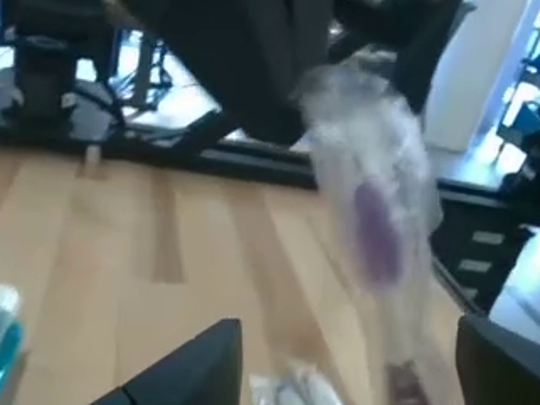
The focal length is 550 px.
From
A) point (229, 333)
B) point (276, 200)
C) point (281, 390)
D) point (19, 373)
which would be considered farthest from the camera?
point (276, 200)

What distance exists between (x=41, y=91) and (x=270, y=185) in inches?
9.39

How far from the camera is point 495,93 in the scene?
13.663 ft

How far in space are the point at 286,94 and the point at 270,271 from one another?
1.105ft

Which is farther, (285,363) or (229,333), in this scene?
(285,363)

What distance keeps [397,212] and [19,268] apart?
0.32 metres

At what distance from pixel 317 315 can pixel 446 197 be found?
1.066ft

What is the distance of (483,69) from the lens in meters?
3.91

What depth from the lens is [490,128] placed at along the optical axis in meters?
4.24

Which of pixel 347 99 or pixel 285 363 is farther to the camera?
pixel 285 363

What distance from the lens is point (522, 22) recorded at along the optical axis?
394.0cm

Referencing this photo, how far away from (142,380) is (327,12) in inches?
3.03

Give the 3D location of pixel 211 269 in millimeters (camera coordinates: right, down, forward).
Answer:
(-43, 50, 408)

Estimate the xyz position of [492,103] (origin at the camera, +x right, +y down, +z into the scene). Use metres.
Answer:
(1.736, -0.775, 4.202)

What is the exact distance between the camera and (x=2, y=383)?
253 millimetres

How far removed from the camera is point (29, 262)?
0.36 m

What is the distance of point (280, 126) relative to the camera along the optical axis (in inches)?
3.87

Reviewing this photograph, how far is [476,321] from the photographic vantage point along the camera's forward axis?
0.323ft

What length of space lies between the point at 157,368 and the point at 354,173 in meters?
0.05

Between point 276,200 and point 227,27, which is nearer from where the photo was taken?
point 227,27

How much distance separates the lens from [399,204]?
9.9 centimetres

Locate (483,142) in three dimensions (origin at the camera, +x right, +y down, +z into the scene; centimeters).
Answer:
(169.9, -48.1, 426.1)

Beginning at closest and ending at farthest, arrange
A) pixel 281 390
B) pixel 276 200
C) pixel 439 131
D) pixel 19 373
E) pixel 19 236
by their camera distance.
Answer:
pixel 19 373, pixel 281 390, pixel 19 236, pixel 276 200, pixel 439 131
